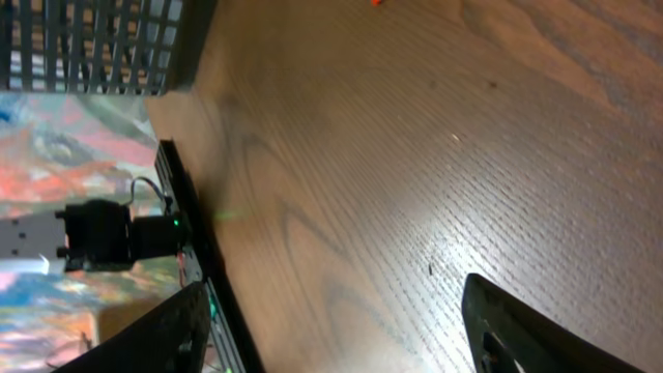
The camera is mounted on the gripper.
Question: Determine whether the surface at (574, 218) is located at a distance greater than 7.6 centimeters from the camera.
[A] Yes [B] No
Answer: A

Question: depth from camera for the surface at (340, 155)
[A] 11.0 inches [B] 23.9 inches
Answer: A

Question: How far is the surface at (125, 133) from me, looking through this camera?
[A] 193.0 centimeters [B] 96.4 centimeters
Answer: B

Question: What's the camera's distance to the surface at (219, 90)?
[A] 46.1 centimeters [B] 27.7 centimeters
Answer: A

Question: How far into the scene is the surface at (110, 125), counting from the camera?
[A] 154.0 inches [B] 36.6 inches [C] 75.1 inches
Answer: B

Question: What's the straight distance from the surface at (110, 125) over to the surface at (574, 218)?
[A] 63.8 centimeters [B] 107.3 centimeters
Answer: B

